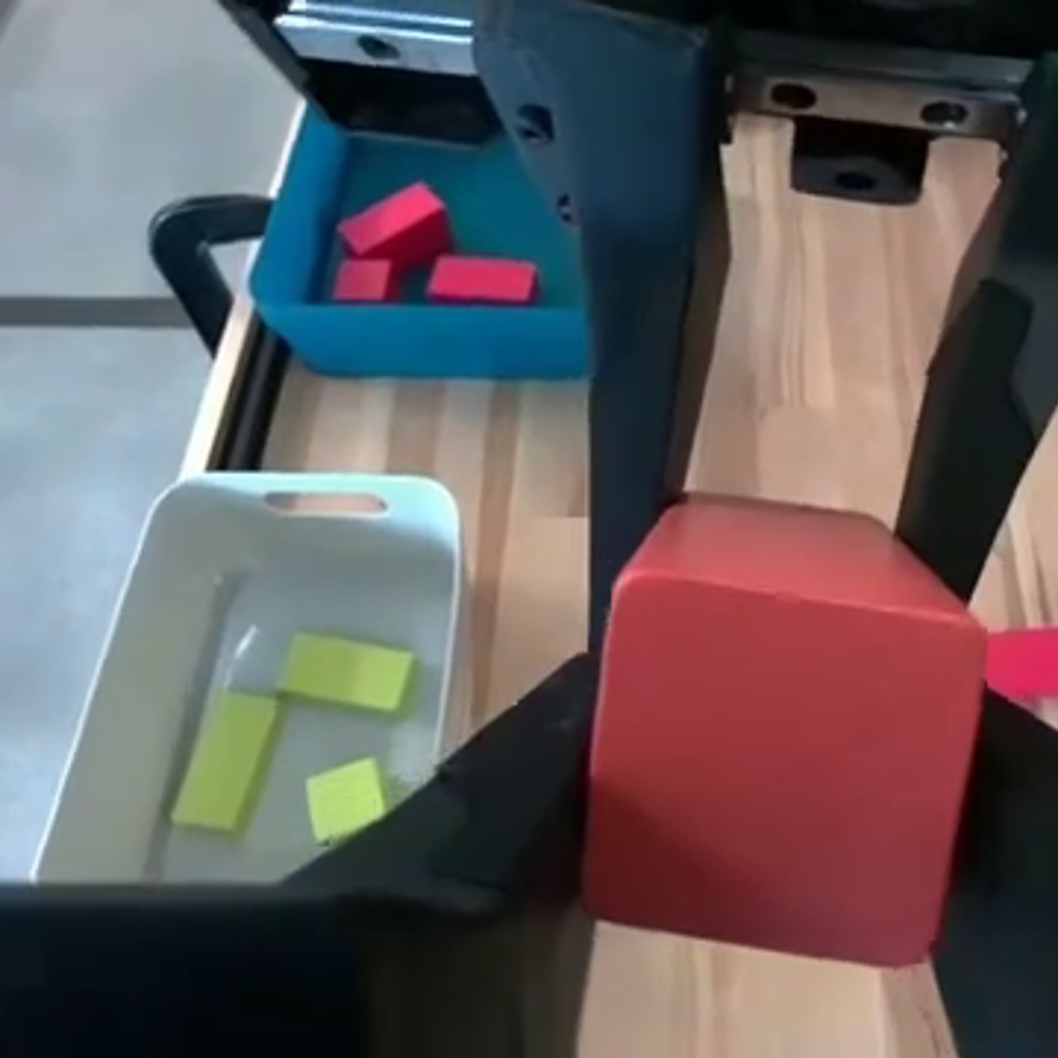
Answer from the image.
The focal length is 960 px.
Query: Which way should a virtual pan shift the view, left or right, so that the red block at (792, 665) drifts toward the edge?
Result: Left.
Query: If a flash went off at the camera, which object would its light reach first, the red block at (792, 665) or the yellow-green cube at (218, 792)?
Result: The red block.
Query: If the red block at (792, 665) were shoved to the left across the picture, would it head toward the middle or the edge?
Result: The middle.
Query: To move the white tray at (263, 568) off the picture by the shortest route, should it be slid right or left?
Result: Left.
